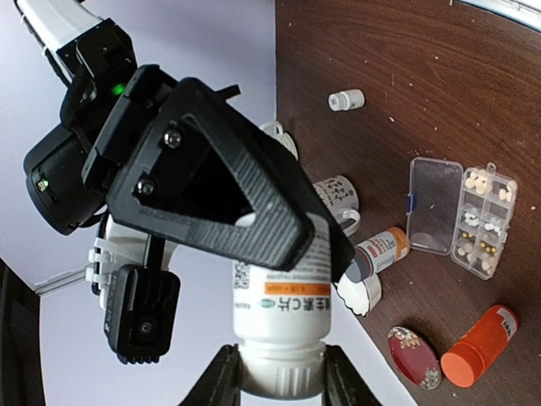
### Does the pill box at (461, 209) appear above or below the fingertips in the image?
In the image, the pill box at (461, 209) is above the fingertips.

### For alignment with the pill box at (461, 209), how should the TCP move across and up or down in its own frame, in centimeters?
Move the gripper 21.9 cm to the right and 3.4 cm down.

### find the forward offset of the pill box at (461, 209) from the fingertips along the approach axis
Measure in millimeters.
212 mm along the approach axis.

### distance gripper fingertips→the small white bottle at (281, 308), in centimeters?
2.9 cm.

